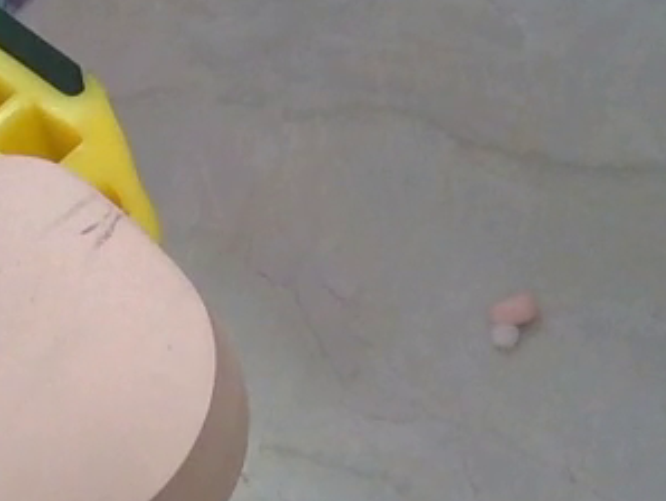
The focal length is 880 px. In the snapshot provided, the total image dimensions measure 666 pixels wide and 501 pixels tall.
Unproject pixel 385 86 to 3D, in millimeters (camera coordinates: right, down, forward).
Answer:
(28, -93, 514)

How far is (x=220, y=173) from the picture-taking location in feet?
1.712

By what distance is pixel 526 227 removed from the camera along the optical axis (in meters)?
0.441

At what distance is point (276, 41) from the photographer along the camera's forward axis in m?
0.562

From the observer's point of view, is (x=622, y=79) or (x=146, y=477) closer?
(x=146, y=477)

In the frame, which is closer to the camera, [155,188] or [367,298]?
[367,298]

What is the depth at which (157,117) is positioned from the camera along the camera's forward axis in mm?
564

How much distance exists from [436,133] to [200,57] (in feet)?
0.595

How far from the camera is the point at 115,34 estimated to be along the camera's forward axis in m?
0.621

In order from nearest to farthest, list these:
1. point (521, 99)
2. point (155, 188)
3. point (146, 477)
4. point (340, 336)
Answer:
point (146, 477), point (340, 336), point (521, 99), point (155, 188)

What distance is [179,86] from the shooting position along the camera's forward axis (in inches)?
22.48

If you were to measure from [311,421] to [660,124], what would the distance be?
0.218m

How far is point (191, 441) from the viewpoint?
9.0 cm

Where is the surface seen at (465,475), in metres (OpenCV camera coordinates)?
(0.057, 0.098, 0.388)

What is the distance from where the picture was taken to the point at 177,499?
0.091 metres

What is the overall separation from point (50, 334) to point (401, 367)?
13.28 inches

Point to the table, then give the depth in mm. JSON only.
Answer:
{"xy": [579, 39], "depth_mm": 486}

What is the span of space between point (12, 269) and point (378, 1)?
477 millimetres
